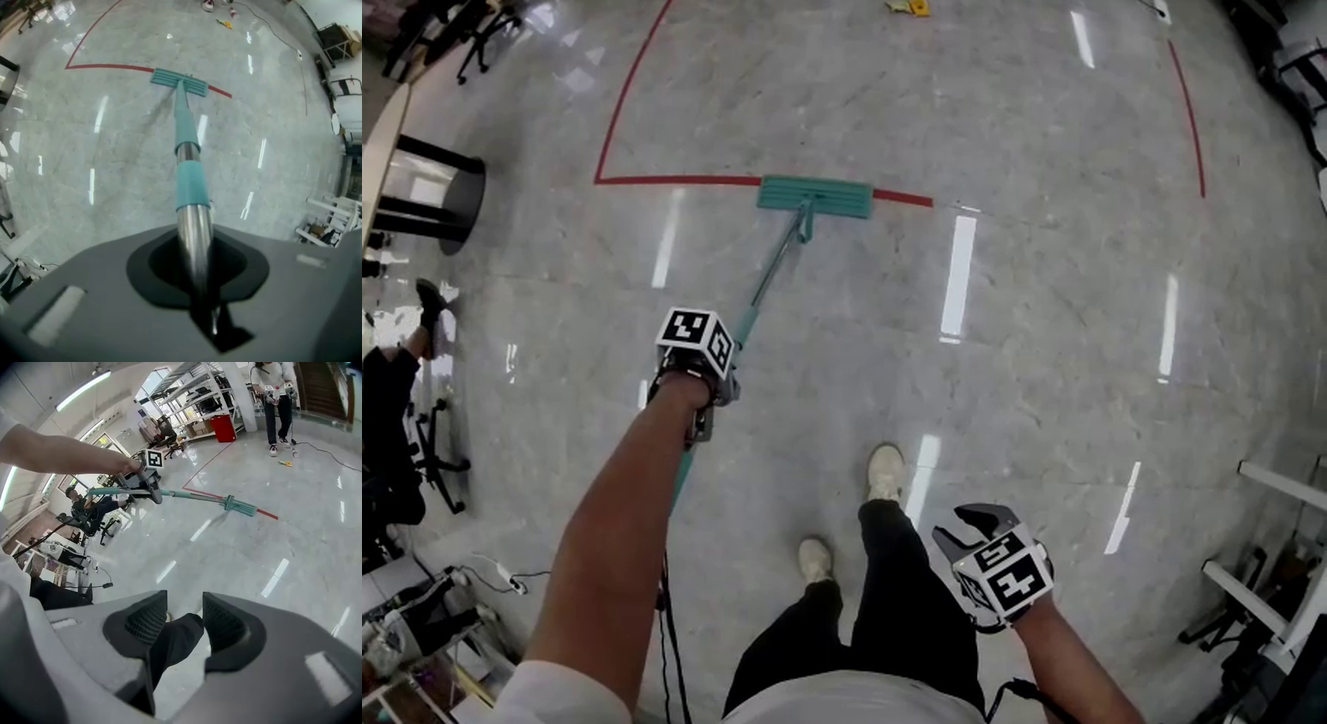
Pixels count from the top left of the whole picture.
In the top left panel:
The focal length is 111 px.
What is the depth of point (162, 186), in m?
0.624
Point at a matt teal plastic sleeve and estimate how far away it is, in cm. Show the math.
Location: (192, 183)
Edge pixels: (177, 185), (205, 183)
Size in the image = √((205 − 177)² + (185 − 183)²) = 28 px
Actual size ≈ 2.3 cm
Depth = focal length × actual size / size in the image = 111 × 2.3 / 28 = 9.1 cm
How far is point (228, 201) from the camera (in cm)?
74.6
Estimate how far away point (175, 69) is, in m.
0.521
